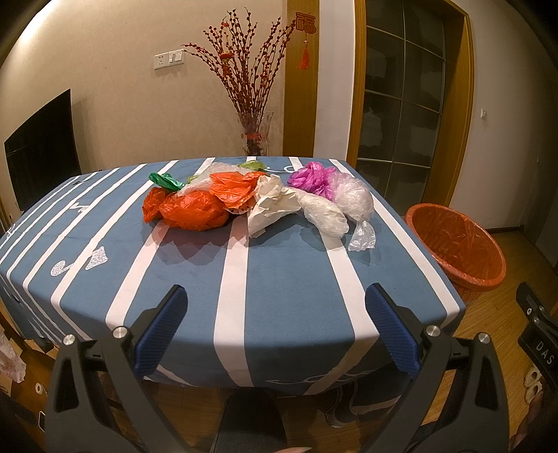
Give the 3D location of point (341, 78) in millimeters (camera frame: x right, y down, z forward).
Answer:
(321, -756, 856)

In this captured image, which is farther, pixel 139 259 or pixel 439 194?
pixel 439 194

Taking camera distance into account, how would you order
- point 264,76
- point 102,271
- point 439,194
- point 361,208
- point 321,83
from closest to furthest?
1. point 102,271
2. point 361,208
3. point 264,76
4. point 321,83
5. point 439,194

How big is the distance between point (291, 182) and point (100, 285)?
36.1cm

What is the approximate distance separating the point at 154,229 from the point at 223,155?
85.1 cm

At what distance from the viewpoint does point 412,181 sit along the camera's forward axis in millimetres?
1530

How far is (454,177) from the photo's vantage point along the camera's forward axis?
3.905 feet

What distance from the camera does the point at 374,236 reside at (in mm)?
263

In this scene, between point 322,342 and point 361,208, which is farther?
point 361,208

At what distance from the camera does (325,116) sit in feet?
3.187

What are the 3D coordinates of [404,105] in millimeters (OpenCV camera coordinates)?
(922, -897, 1175)

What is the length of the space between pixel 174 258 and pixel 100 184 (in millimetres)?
505

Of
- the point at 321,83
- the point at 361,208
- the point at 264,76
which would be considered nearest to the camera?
the point at 361,208

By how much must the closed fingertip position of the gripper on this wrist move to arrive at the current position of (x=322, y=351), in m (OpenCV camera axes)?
(0.043, 0.082, 0.046)

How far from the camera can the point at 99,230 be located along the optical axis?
0.296m

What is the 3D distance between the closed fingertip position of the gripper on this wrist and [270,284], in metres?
0.103

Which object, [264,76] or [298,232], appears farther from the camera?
[264,76]

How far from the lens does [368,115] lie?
48.46 inches

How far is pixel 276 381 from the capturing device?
0.203m

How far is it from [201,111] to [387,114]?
1.223 metres

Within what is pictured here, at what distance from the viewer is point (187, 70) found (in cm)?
78.2

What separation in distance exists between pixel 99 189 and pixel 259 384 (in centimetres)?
63.6

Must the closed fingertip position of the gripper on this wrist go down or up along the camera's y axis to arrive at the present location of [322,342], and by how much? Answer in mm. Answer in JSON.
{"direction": "down", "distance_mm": 70}

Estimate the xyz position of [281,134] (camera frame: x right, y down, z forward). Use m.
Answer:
(0.021, -0.475, 1.015)

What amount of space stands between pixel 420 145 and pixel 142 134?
1.940 meters

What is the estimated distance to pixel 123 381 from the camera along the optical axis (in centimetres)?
3.9

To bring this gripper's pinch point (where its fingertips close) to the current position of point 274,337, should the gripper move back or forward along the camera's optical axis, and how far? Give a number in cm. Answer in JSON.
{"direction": "forward", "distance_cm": 4.5}
